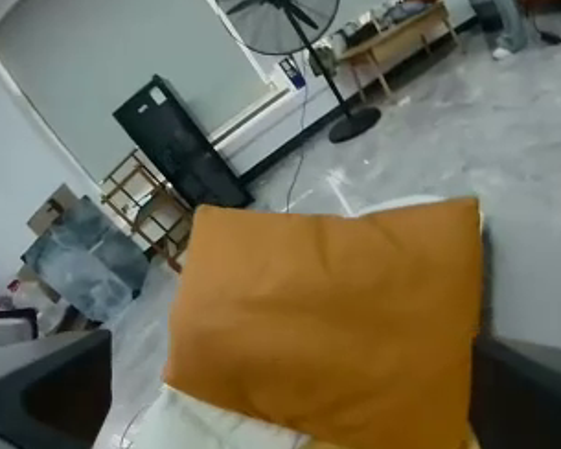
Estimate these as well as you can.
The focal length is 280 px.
### Estimate the distance between the camera and the point at (473, 269). Answer in a sentence.
Seen from the camera, the point at (473, 269) lies at a depth of 32 centimeters.

### Quick check: how far is the point at (146, 275) from the pillow at (335, 317)? Answer in a sentence.
The vector from the point at (146, 275) to the pillow at (335, 317) has a length of 220 centimeters.

### How far from the camera would you say the point at (146, 275) is? Answer in a sentence.
From the lens, the point at (146, 275) is about 217 centimeters away.

### Are the camera and the pillow at (335, 317) more than 64 centimeters apart? Reply YES or NO.
NO

### farther from camera: the point at (313, 363) than the point at (304, 133)? Reply YES or NO.
NO

### Distance from the point at (313, 363) to the point at (473, 269)? Answer in a sentence.
As the crow flies, the point at (473, 269) to the point at (313, 363) is 24 centimeters.

### How much further from the camera does the point at (390, 72) appear to be than the point at (171, 172)? Answer in a sentence.
Subtracting the depth of the point at (171, 172) from that of the point at (390, 72) gives 52 centimeters.

